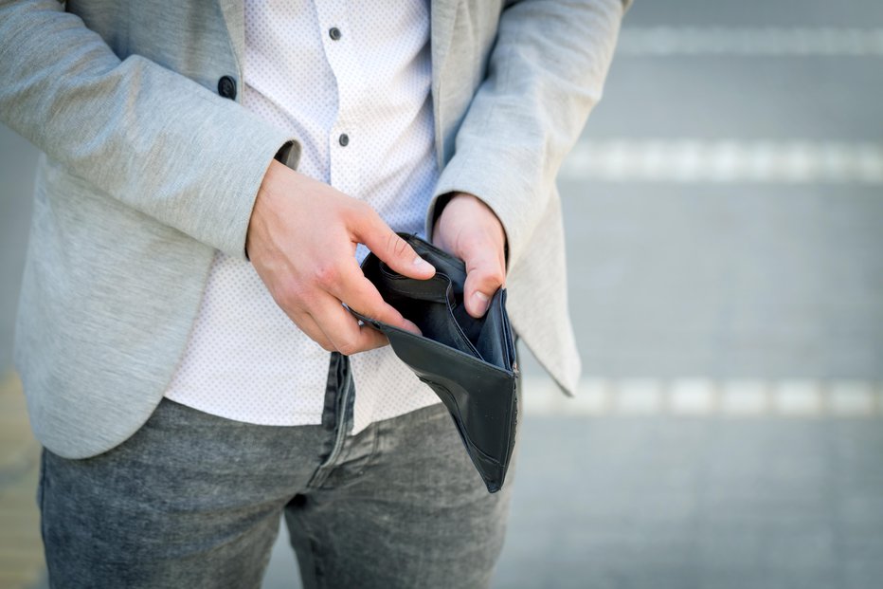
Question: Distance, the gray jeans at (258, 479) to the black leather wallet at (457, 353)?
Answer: 21.9 centimeters

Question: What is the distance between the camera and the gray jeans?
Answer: 111.4 centimeters

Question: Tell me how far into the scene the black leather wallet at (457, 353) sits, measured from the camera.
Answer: 98.4 centimeters

